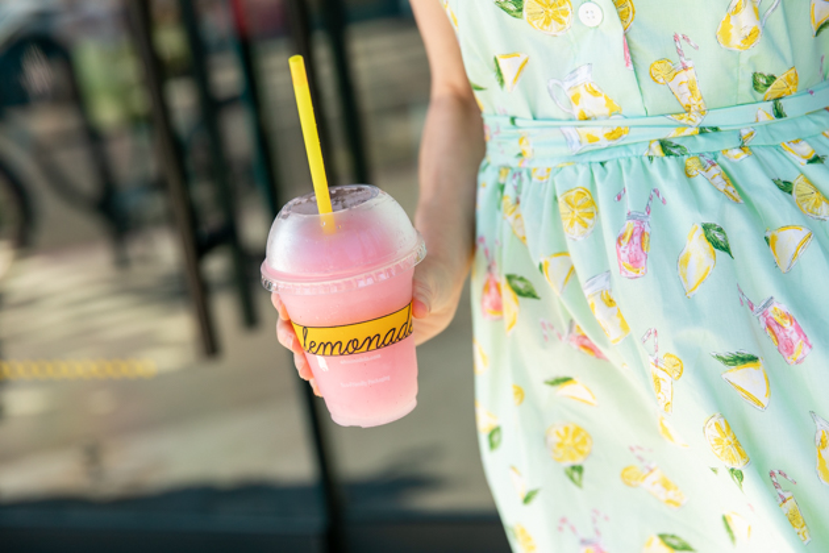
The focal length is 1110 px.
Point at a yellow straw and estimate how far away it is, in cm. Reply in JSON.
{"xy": [309, 133], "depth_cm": 66.8}
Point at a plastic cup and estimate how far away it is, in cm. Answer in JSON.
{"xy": [351, 298], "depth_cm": 67.0}
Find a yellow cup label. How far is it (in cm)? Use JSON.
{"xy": [357, 335], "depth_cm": 67.2}
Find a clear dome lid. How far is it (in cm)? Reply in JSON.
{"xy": [340, 242], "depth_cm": 66.2}
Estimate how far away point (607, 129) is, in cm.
70.0
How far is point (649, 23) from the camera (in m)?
0.666
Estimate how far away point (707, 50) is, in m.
0.662
